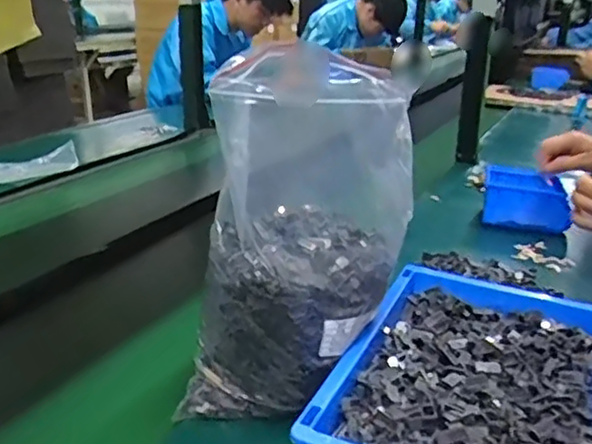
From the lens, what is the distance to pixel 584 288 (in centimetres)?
86.8

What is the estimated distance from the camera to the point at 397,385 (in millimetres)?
517

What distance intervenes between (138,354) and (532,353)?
0.363m

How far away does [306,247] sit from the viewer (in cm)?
53.0

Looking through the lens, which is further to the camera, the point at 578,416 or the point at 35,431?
the point at 35,431

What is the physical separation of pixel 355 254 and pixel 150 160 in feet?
2.816

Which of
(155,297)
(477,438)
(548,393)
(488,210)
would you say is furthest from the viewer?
(488,210)

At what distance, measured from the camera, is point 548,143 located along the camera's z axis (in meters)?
0.992

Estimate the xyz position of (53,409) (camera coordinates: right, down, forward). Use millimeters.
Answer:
(-222, 171, 573)

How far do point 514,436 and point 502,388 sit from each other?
0.185 ft

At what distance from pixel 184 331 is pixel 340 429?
181mm

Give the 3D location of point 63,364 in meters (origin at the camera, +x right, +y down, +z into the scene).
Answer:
(-0.224, 0.138, 0.606)

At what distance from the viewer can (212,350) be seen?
533mm

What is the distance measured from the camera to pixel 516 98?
86.13 inches

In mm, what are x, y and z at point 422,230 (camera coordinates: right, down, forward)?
(213, 14, 1050)

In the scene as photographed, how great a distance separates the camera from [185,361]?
0.563 m

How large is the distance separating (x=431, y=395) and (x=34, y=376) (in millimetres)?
378

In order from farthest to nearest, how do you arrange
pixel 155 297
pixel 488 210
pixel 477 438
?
1. pixel 488 210
2. pixel 155 297
3. pixel 477 438

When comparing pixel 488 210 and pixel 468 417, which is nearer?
pixel 468 417

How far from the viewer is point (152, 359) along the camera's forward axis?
0.576 metres

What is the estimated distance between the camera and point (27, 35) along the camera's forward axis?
1.112 m

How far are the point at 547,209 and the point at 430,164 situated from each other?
14.34 inches

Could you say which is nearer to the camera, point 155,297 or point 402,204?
point 402,204
